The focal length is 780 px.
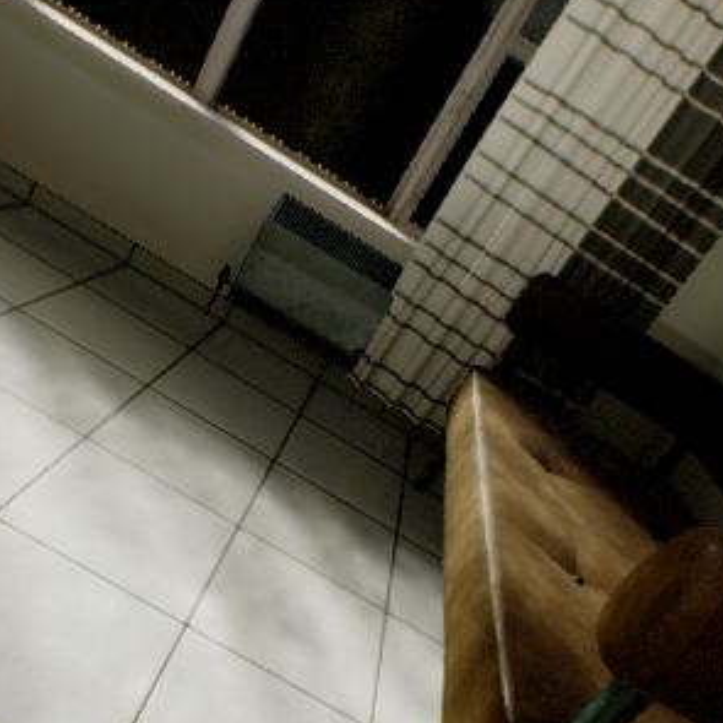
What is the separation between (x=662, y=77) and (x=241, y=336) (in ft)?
6.31

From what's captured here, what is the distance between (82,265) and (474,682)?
8.47ft

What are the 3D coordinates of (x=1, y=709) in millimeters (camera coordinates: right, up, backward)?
(-636, -616, -1278)

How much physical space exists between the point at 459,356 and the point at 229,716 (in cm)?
209

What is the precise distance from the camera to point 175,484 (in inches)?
87.3

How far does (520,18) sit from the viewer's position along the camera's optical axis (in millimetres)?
3355

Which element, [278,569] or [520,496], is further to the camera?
[278,569]

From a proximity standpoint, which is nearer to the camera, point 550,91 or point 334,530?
point 334,530

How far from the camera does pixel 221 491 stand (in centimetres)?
232

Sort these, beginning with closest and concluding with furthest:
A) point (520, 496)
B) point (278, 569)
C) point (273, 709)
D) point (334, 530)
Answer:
point (273, 709)
point (520, 496)
point (278, 569)
point (334, 530)

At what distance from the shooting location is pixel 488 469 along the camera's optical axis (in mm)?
2049

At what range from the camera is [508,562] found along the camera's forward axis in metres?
1.59

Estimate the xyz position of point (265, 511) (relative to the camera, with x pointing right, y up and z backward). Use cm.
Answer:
(-30, -47, -236)

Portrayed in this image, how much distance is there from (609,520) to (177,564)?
1211 millimetres

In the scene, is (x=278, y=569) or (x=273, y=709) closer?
(x=273, y=709)

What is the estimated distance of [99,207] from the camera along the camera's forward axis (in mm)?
3545

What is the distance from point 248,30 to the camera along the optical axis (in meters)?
3.48

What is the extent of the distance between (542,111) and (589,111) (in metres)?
0.17

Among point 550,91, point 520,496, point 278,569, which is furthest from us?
point 550,91

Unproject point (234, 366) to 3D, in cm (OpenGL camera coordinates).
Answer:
(-53, -4, -323)

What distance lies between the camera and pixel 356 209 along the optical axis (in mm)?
3369

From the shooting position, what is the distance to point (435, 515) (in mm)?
3018

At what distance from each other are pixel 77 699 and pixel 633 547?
58.6 inches
